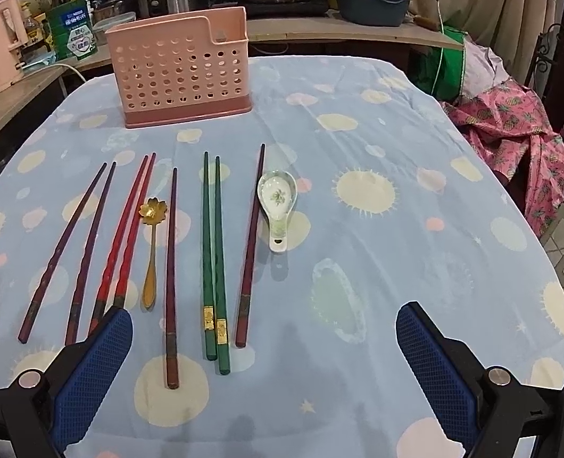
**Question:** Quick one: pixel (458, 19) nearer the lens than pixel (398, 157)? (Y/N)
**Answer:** N

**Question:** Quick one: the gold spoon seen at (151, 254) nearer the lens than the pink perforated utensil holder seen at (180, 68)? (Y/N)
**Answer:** Y

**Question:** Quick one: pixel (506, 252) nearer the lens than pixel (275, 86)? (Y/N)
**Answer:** Y

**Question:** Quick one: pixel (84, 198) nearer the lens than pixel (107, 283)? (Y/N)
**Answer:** N

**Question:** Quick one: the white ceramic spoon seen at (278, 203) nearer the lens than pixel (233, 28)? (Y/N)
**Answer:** Y

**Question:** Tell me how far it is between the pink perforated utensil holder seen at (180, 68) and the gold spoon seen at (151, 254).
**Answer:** 10.1 inches

